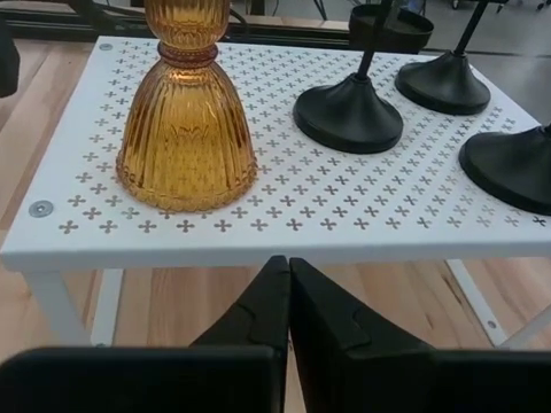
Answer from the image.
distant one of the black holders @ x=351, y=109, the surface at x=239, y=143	the black holders @ x=351, y=109
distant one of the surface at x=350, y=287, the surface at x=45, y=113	the surface at x=45, y=113
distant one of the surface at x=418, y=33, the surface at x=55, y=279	the surface at x=418, y=33
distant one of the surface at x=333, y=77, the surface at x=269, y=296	the surface at x=333, y=77
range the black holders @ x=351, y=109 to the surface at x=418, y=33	38.0 cm
